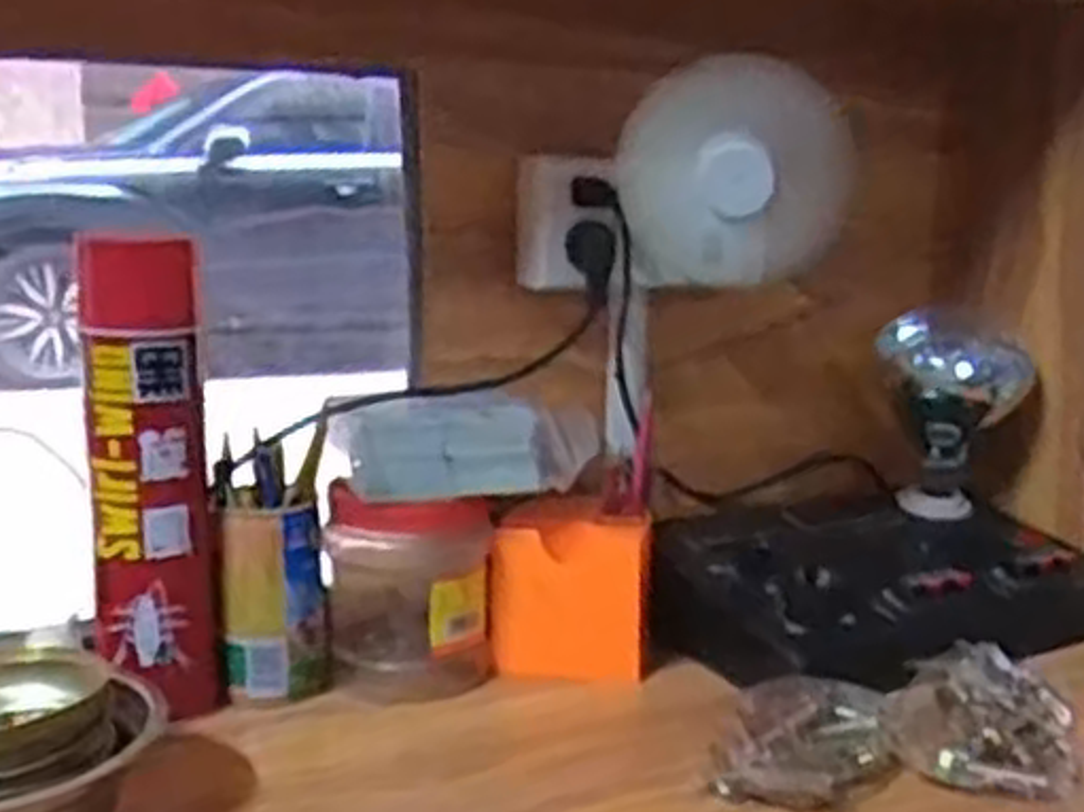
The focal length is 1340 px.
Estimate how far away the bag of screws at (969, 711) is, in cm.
75.3
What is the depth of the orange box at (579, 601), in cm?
86.2
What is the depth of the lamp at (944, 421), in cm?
104.4
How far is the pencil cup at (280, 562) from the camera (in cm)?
79.7
